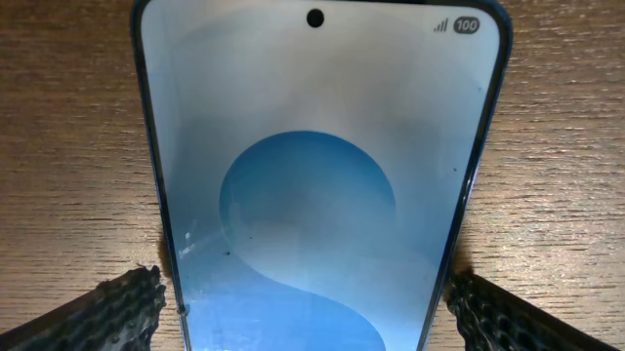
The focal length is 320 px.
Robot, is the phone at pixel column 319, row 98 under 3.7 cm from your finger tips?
Nope.

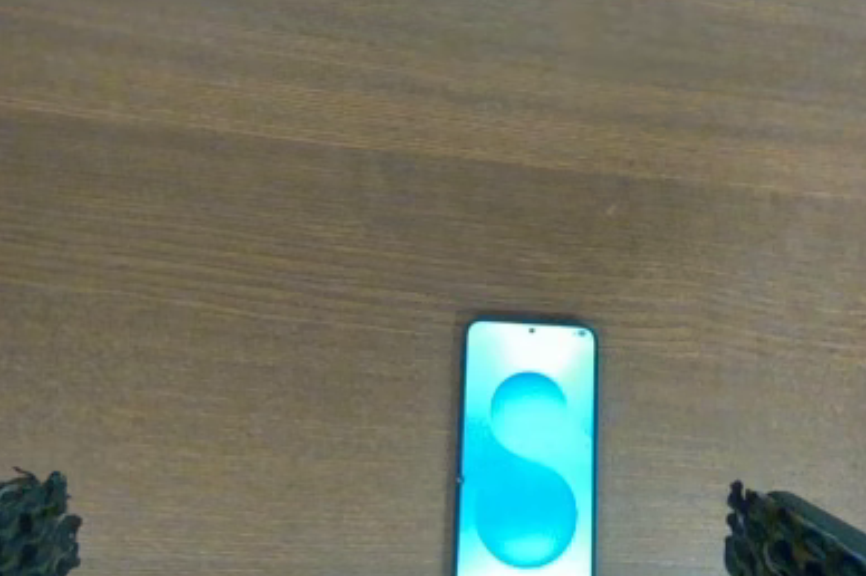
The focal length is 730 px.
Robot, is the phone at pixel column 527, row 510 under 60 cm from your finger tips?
Yep.

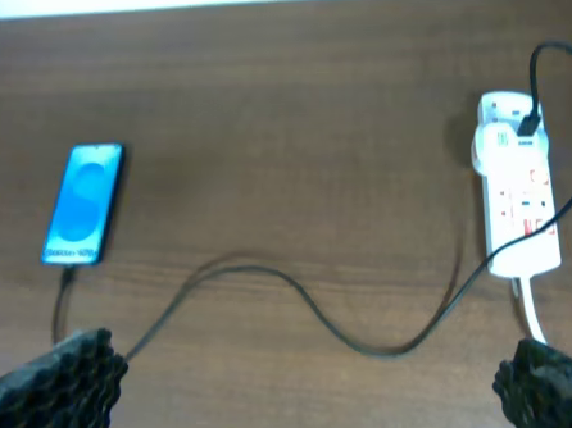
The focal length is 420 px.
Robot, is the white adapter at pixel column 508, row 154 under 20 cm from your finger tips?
Nope.

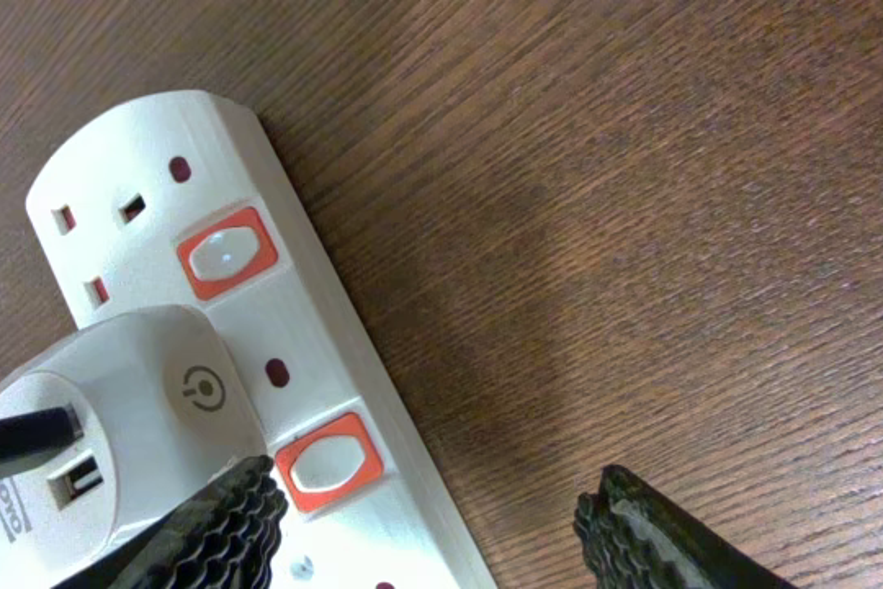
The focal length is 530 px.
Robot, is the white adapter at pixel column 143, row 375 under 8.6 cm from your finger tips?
Yep.

